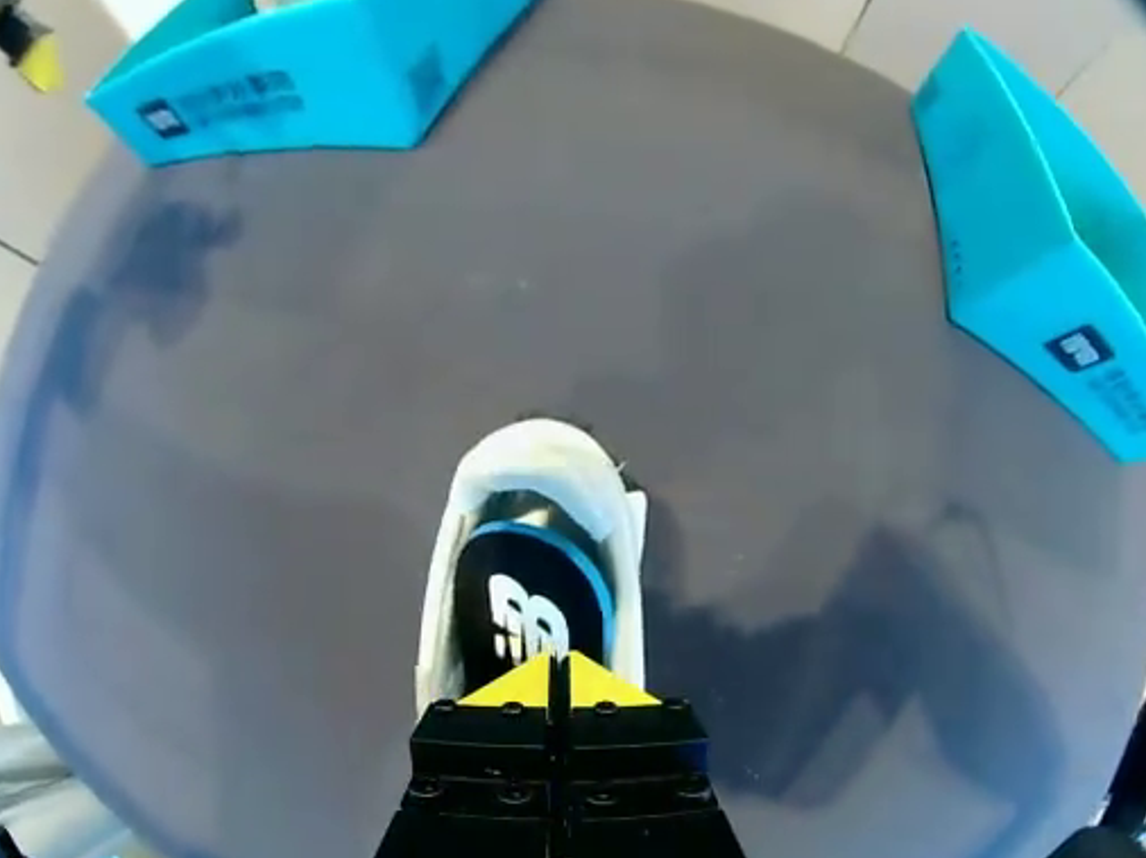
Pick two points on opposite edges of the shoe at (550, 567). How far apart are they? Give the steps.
Physical size ≈ 6.7 cm
Opposite edges: (432, 564), (640, 570)
Size in the image = √((640 − 432)² + (570 − 564)²) = 208 px
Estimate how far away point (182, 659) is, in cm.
23.2
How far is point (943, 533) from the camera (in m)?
0.238
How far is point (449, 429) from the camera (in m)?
0.246
